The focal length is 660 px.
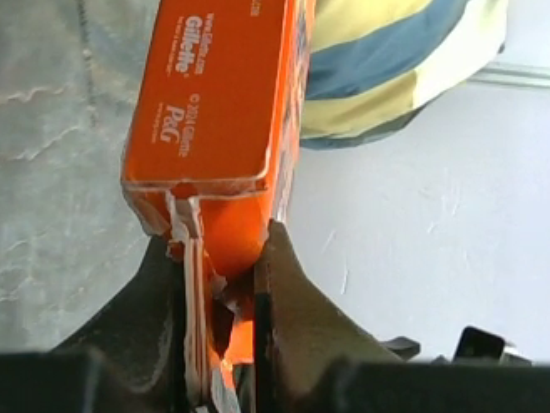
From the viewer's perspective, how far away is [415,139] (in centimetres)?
106.0

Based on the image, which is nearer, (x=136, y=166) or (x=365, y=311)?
(x=136, y=166)

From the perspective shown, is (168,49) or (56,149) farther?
(56,149)

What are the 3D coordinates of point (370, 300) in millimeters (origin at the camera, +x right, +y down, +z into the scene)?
(141, 138, 1007)

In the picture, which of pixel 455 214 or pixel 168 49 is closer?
pixel 168 49

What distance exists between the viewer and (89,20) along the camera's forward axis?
268 millimetres

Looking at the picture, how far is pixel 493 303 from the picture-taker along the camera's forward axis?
101.2cm

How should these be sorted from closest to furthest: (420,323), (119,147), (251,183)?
1. (251,183)
2. (119,147)
3. (420,323)

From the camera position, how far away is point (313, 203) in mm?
1034

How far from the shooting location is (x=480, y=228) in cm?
103.6

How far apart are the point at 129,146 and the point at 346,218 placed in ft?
3.093

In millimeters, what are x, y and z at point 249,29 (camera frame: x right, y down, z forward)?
(-4, -30, 108)

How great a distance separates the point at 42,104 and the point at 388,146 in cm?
86.6

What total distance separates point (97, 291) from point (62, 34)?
140 mm

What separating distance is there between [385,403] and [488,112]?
1.103 meters

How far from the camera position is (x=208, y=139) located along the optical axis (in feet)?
0.323

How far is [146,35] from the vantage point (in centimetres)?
35.4

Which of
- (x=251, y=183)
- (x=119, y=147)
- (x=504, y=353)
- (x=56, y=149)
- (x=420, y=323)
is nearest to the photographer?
(x=251, y=183)

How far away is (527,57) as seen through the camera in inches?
40.89

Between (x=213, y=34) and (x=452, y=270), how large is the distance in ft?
3.157

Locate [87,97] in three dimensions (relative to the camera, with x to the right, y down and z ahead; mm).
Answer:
(-82, -47, 278)

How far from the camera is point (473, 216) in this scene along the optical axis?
1.039 metres
